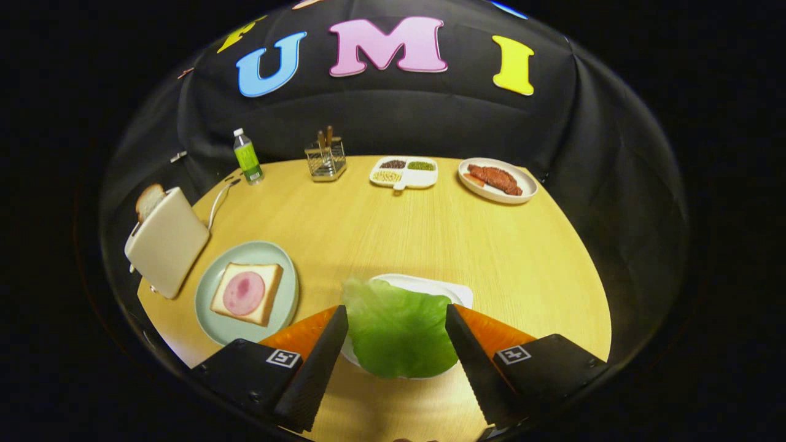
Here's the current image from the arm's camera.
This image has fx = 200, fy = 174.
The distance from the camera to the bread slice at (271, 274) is 0.237 m.
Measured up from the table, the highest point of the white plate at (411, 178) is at 0.024 m.
